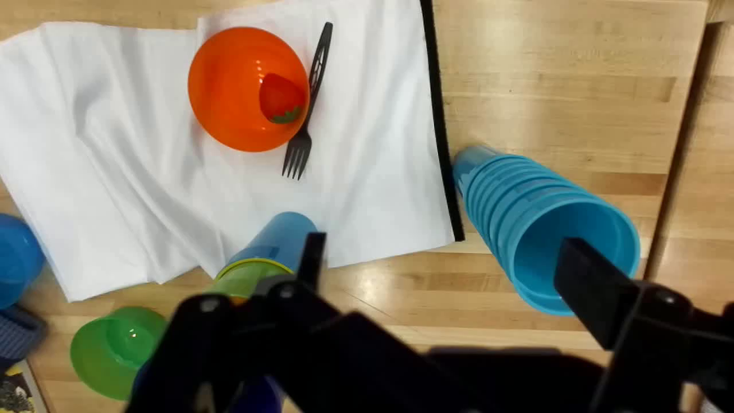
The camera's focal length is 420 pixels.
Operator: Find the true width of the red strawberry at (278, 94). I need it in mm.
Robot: about 45 mm
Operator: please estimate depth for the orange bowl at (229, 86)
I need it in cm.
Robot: about 44.0 cm
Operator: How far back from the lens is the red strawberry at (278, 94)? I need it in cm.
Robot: about 41.4 cm
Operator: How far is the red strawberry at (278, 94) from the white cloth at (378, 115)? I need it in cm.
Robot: about 10.8 cm
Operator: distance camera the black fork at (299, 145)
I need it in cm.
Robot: about 46.5 cm
